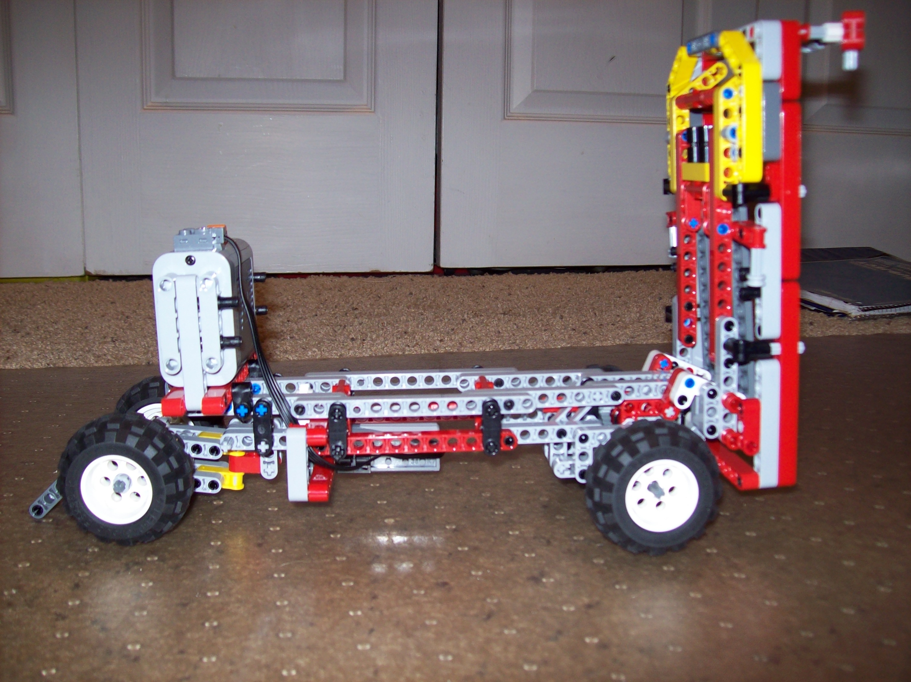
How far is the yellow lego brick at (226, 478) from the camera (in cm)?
42.8
